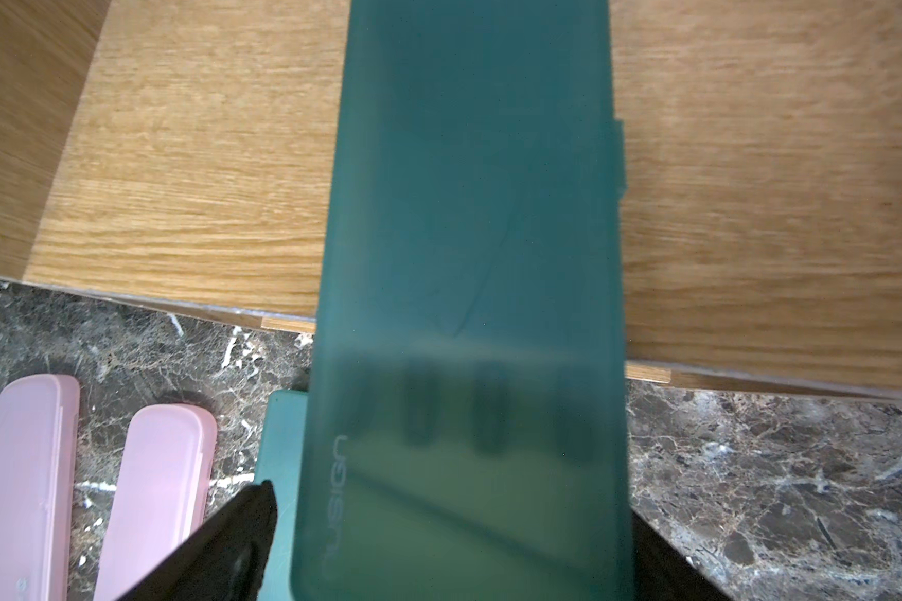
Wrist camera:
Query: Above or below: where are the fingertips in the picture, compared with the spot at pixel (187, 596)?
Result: In the picture, the fingertips are above the spot at pixel (187, 596).
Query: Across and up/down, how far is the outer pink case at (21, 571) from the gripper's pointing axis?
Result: Go 350 millimeters left and 246 millimeters down.
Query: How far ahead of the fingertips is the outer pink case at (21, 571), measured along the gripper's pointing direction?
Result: Approx. 105 millimeters.
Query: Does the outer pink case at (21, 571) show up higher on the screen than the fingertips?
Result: No.
